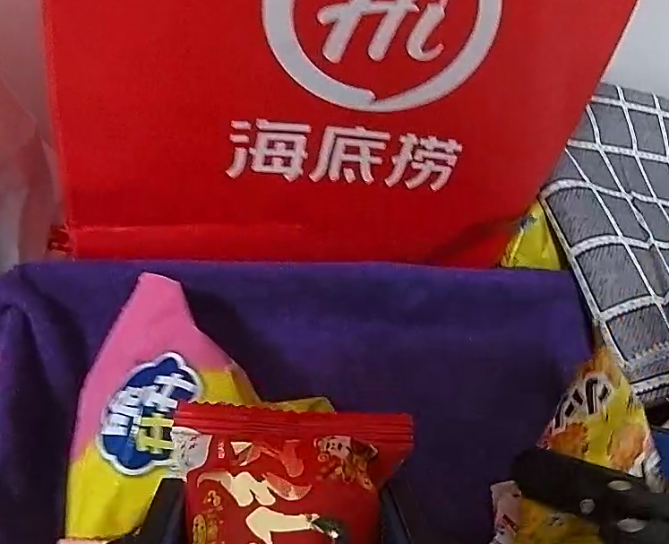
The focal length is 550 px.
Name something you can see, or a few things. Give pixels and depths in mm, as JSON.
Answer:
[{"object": "pink-and-yellow snack bag", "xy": [150, 395], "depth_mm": 151}, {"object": "purple cloth", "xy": [382, 332], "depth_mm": 264}, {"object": "red paper bag", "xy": [347, 28], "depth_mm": 176}, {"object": "red foil snack packet", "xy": [293, 539], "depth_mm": 92}]

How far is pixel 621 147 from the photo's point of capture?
35.2 cm

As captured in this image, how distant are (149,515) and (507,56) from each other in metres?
0.198

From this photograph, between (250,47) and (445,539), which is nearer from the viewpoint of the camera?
(445,539)

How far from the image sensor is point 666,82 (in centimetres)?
39.4

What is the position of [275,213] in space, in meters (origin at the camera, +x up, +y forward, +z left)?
(0.025, 0.234, 0.025)

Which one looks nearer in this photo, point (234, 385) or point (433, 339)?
point (234, 385)

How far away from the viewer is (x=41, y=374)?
19.0cm

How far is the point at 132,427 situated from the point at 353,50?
0.473ft

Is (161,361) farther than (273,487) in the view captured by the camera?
Yes

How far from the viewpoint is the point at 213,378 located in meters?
0.155

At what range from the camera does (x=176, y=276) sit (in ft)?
0.743

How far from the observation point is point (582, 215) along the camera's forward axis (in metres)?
0.286

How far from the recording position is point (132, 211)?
21.5 cm

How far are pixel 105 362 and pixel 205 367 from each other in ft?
0.136

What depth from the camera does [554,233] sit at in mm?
301

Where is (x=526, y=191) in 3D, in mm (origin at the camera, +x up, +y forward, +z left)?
(42, 260, -95)

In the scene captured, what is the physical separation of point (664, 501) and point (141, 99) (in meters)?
0.210
